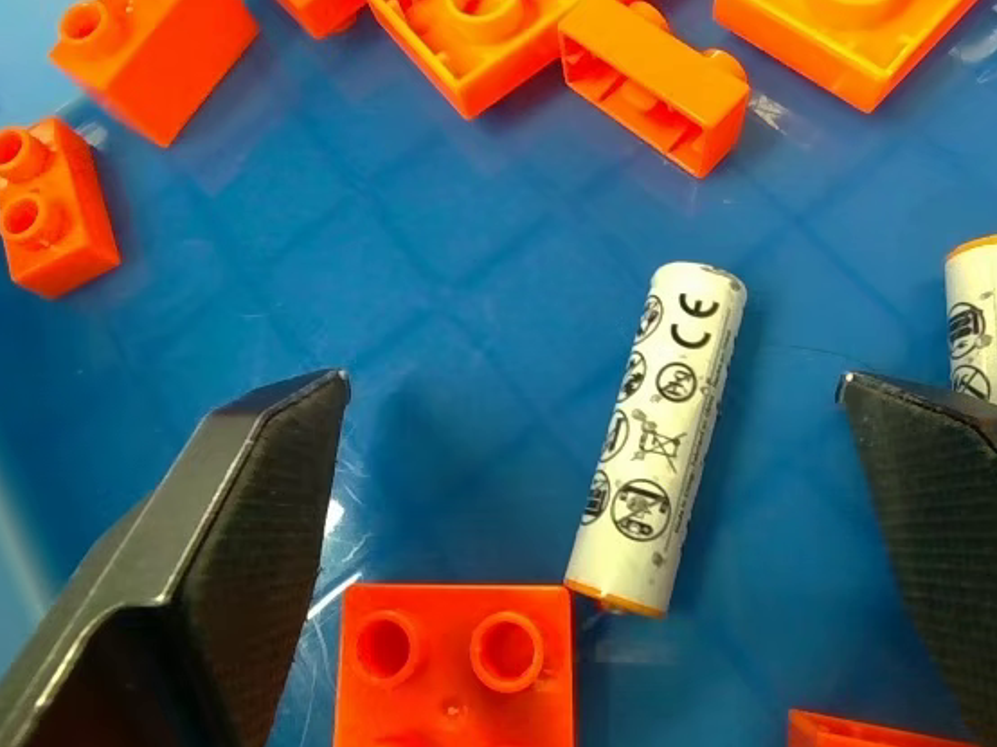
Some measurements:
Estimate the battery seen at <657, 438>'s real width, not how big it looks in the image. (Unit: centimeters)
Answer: Best guess: 1.4 cm.
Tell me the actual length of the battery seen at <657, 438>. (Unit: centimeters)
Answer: I'd guess 5.0 cm.
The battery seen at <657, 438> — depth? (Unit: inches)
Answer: That's 3.8 in.
